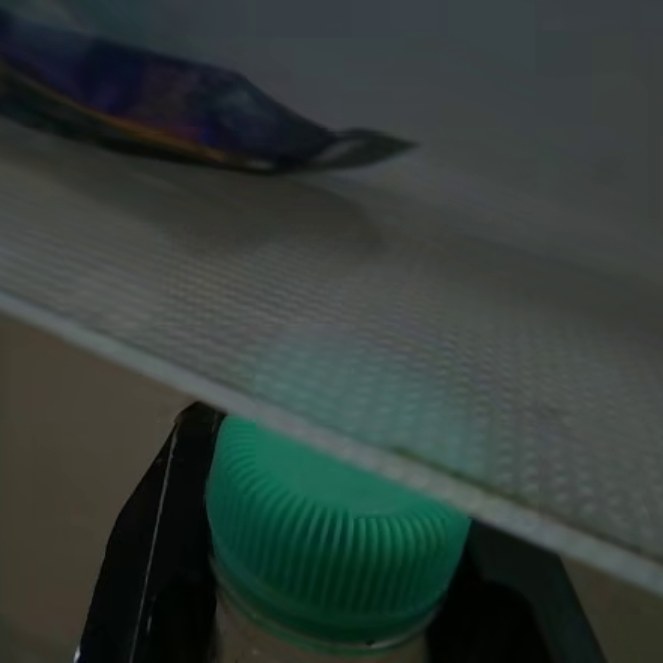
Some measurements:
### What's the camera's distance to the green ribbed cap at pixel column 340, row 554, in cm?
5.7

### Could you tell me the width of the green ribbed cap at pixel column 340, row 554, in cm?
1.7

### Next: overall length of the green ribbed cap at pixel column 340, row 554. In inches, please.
1.0

